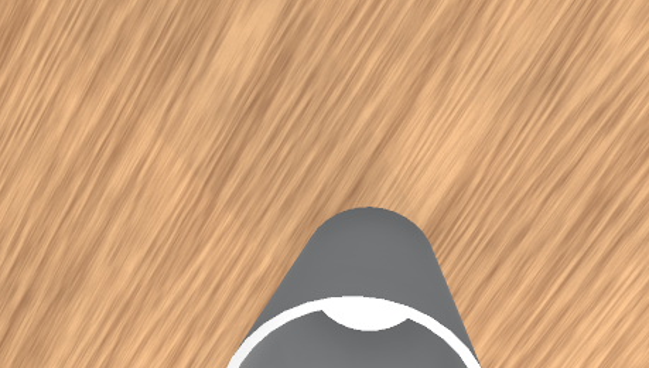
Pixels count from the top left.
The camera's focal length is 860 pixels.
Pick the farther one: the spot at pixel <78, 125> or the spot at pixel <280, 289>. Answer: Seen from the camera, of the spot at pixel <78, 125> and the spot at pixel <280, 289> the further one is the spot at pixel <78, 125>.
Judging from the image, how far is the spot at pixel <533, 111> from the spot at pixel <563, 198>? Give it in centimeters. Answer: The distance from the spot at pixel <533, 111> to the spot at pixel <563, 198> is 3.8 centimeters.
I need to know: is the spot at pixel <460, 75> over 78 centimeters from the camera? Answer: no
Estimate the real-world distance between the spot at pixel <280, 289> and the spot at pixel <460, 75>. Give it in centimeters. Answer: From the spot at pixel <280, 289> to the spot at pixel <460, 75> it is 11.2 centimeters.
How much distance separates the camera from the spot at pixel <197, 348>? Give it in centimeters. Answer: From where the picture was taken, the spot at pixel <197, 348> is about 36.7 centimeters away.
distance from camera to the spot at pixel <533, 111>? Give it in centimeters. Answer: The spot at pixel <533, 111> lies at roughly 32.6 centimeters from the camera.
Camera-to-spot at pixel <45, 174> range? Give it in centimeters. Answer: The z-distance from the camera to the spot at pixel <45, 174> is 35.0 centimeters.
